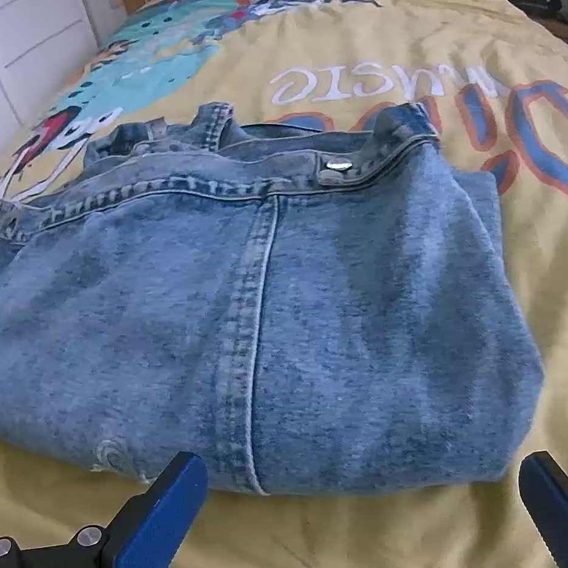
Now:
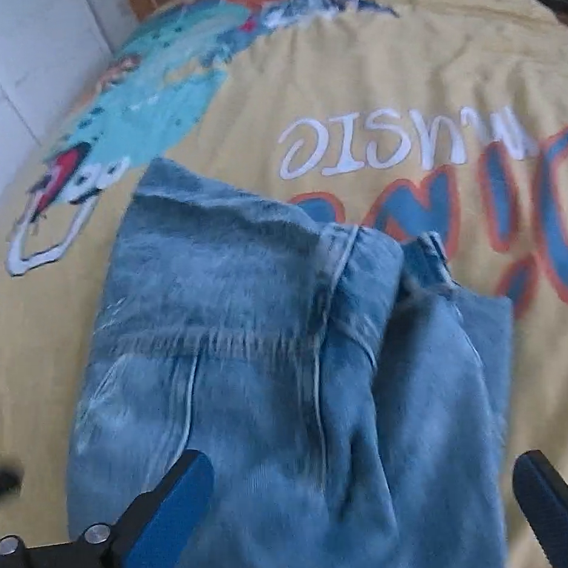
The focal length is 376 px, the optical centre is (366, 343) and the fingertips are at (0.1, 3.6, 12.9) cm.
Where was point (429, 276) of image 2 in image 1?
[419, 127]
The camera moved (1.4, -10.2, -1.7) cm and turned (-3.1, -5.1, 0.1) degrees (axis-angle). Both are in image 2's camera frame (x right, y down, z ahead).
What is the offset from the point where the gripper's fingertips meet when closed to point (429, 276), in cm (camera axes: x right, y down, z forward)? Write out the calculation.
Same point in image 1: (419, 127)
Lens distortion: too large to triangulate
Depth by eye ≈ 20.5 cm
Right of the camera = (x − centre x) × depth / focal length = (429 − 366) × 20.5 / 376 = 3.4 cm
Down from the camera = (y − centre y) × depth / focal length = (276 − 343) × 20.5 / 376 = -3.7 cm
From the fingertips = (right, down, depth) − fingertips = (3.4, -3.7, 20.5) − (0.1, 3.6, 12.9) = (3.3, -7.3, 7.6) cm
Would closing now pinch that exact spot? no
